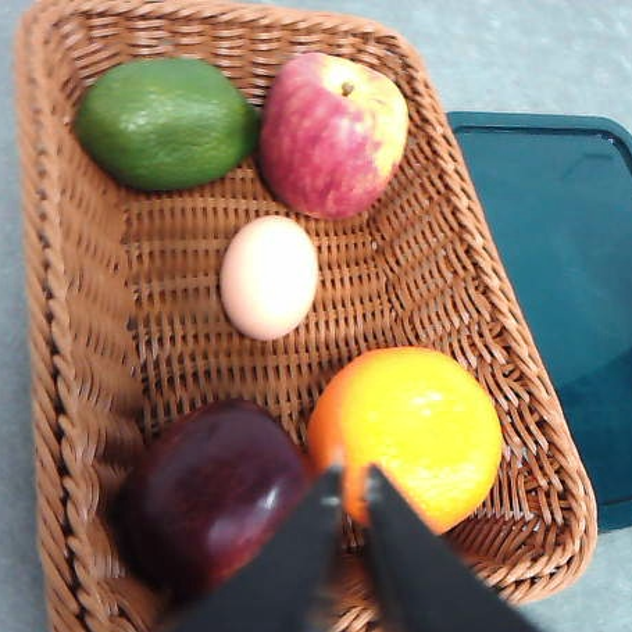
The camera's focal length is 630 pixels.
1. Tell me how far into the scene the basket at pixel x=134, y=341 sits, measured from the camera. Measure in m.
0.28 metres.
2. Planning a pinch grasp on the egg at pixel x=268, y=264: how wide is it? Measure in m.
0.04 metres.
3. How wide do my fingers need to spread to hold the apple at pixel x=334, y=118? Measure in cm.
7 centimetres.
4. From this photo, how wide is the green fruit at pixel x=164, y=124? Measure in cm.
7 centimetres.
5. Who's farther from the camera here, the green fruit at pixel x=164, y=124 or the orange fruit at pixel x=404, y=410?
The green fruit.
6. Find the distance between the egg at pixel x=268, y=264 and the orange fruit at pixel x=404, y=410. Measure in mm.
89 millimetres.
